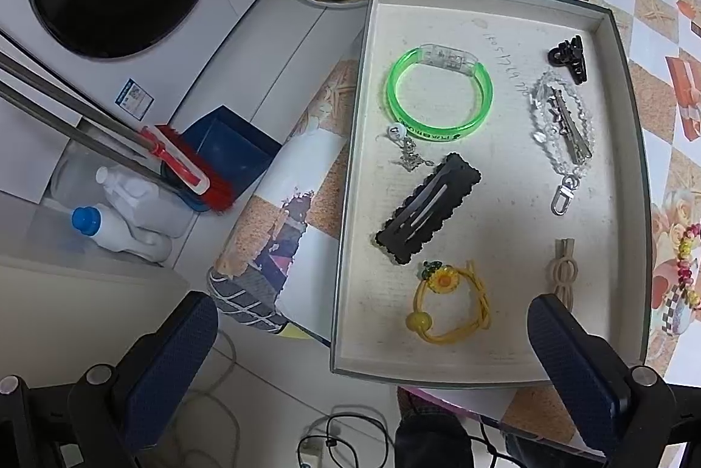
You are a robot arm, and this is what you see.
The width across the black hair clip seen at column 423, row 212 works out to 2.8 centimetres.
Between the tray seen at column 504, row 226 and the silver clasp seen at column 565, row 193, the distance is 5.5 centimetres.
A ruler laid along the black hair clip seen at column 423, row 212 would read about 7.9 centimetres.
